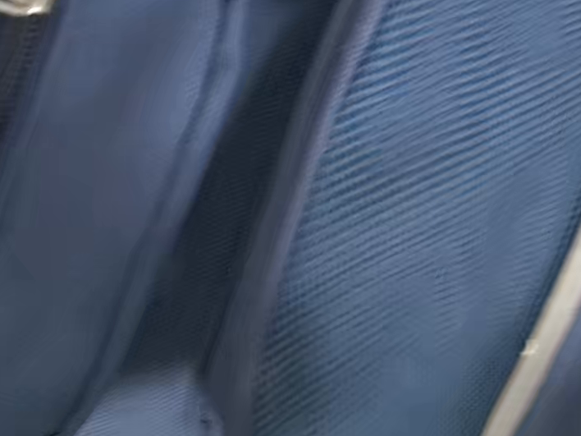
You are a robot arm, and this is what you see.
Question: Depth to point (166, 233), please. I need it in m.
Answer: 0.124

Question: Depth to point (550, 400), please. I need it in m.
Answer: 0.169

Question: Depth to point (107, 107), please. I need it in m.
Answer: 0.117

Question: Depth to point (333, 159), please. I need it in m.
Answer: 0.117

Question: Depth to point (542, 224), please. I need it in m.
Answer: 0.154

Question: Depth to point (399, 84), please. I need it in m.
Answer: 0.122

